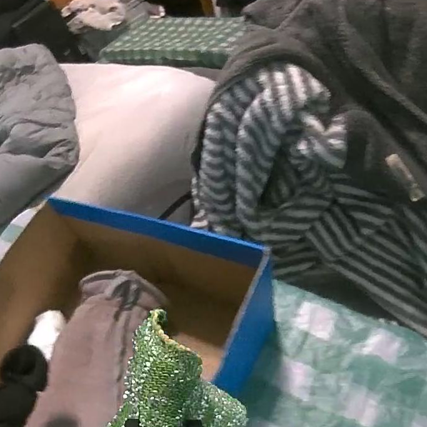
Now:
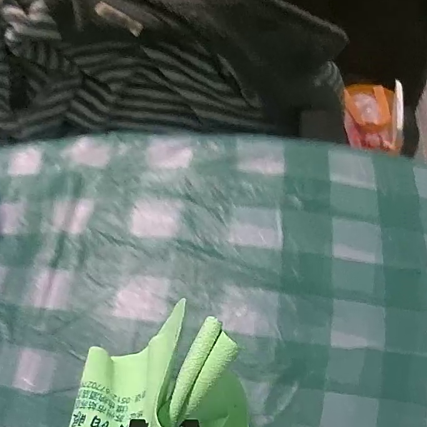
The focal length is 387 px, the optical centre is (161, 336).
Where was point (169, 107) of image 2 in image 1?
[401, 265]
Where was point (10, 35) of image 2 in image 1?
[304, 148]
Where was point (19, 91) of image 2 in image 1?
[267, 189]
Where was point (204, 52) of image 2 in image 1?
out of view
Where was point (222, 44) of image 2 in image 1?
out of view
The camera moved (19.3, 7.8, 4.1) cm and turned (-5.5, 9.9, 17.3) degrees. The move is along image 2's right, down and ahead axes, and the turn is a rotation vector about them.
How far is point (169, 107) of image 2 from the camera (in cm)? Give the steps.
In image 1: (401, 265)
Lens distortion: too large to triangulate
Estimated depth: about 44.9 cm
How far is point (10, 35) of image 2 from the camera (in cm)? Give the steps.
In image 1: (304, 148)
Lens distortion: too large to triangulate
Estimated depth: about 31.6 cm
